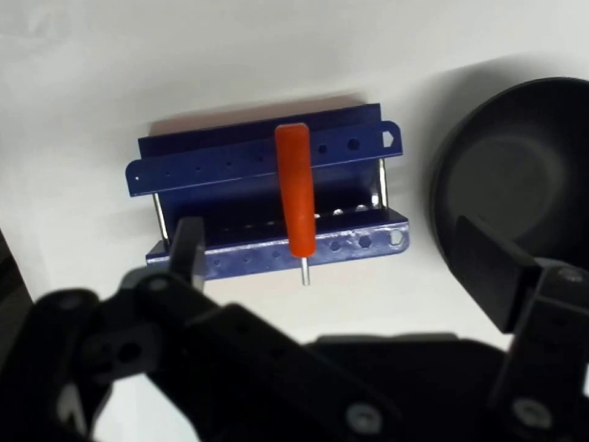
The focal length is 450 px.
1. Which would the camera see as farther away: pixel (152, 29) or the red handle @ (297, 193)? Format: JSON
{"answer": "pixel (152, 29)"}
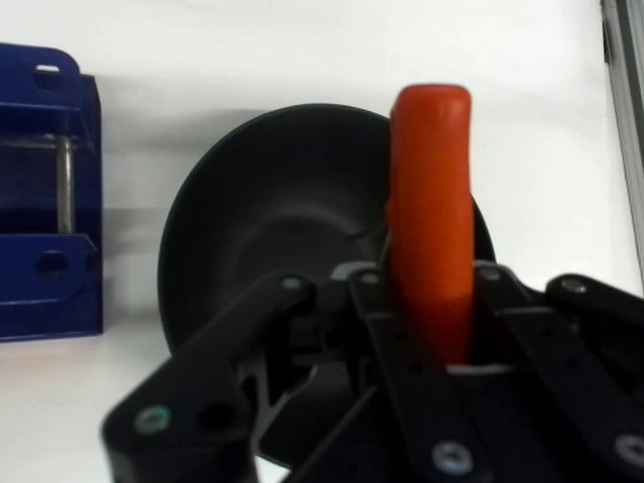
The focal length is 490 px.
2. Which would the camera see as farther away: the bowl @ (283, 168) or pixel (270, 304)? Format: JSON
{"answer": "bowl @ (283, 168)"}
